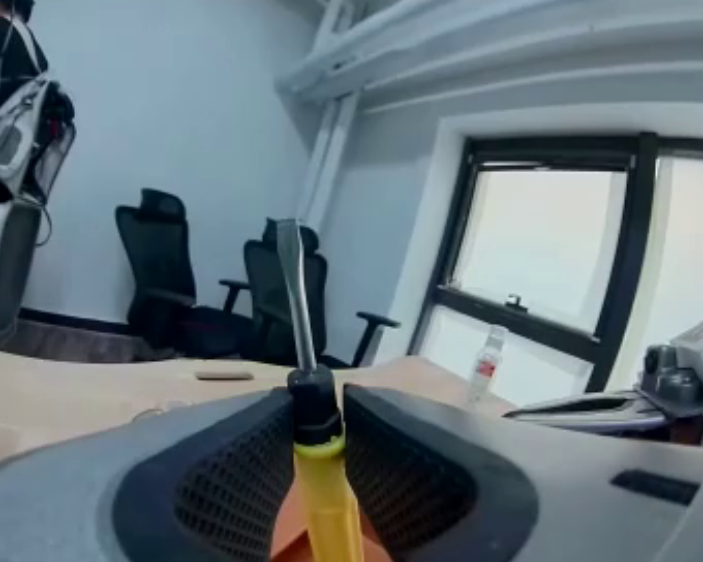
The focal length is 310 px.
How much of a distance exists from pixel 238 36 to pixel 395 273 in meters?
1.853

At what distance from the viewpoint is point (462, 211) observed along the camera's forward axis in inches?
64.77

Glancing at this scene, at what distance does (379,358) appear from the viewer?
1.626m

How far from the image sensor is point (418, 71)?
1.441m

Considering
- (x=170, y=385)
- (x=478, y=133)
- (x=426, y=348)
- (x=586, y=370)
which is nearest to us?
(x=170, y=385)

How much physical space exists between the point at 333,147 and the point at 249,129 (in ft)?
2.045

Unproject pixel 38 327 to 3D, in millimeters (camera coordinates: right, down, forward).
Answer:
(-1820, 352, 1327)

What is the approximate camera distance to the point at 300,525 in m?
0.238

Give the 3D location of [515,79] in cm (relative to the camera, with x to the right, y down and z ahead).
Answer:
(76.8, -86.8, 117.0)

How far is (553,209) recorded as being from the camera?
1.344 meters

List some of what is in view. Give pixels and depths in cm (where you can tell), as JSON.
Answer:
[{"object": "dark-framed window", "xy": [569, 261]}, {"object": "yellow-handled screwdriver", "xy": [329, 521], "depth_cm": 10.3}]

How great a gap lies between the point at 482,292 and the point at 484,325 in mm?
168

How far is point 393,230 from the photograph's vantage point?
1.632 metres

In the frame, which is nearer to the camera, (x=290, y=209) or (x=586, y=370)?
(x=586, y=370)

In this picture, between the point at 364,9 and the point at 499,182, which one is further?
the point at 364,9

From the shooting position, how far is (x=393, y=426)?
8.6 cm

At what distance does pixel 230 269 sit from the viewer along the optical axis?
206.2 centimetres

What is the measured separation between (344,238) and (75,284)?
5.533 ft
